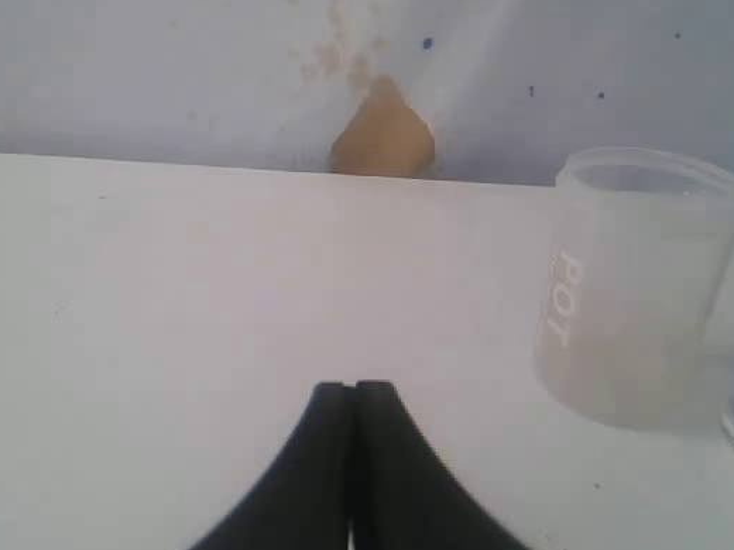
depth of the frosted plastic cup
I need it in cm.
Answer: 34.2
